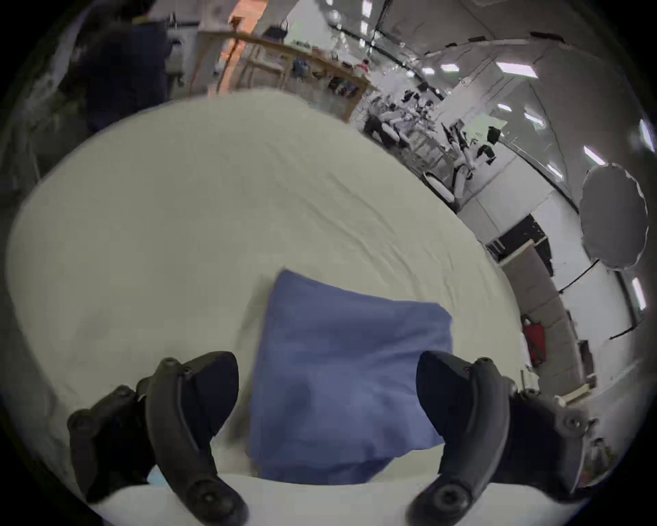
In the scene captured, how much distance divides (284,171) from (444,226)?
69.0cm

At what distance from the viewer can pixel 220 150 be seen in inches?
12.00

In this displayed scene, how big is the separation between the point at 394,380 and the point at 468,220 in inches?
140.96

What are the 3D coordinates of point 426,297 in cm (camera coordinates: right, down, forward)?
(19.8, 6.7, 36.0)

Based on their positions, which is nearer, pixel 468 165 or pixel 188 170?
pixel 188 170

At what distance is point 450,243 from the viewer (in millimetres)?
651

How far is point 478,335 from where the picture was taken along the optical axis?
40.1 cm

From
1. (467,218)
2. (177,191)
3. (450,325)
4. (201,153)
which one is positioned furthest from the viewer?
(467,218)

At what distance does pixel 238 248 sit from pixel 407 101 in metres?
3.801

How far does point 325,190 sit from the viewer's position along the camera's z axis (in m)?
0.389

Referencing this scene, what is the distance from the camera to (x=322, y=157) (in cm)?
48.6

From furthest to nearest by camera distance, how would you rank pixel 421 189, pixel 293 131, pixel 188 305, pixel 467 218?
pixel 467 218 > pixel 421 189 > pixel 293 131 > pixel 188 305

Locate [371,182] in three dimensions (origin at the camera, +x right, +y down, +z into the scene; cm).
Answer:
(13.0, -24.6, 54.9)

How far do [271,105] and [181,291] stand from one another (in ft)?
2.592

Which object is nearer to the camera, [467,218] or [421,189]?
[421,189]

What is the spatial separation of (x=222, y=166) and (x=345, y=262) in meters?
0.273

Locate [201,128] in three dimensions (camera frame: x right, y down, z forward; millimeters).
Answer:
(-297, -314, 316)

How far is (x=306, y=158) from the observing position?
1.438 ft

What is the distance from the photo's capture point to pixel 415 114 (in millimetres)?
2570

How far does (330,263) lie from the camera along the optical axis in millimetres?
281

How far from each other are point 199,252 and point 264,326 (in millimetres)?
114

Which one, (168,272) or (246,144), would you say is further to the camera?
(246,144)

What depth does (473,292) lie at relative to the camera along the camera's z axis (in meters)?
0.527
